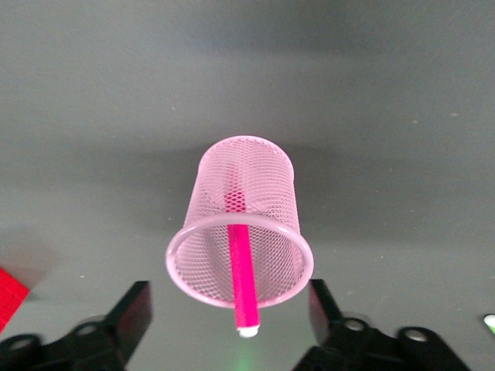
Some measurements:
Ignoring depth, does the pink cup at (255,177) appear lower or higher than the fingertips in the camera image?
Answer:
higher
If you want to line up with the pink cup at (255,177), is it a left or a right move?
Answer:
right
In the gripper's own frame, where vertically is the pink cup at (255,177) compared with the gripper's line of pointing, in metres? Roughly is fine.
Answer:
up 0.07 m
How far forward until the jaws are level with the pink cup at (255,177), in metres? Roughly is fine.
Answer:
0.04 m
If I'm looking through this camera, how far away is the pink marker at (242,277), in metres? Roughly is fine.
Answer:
0.19 m
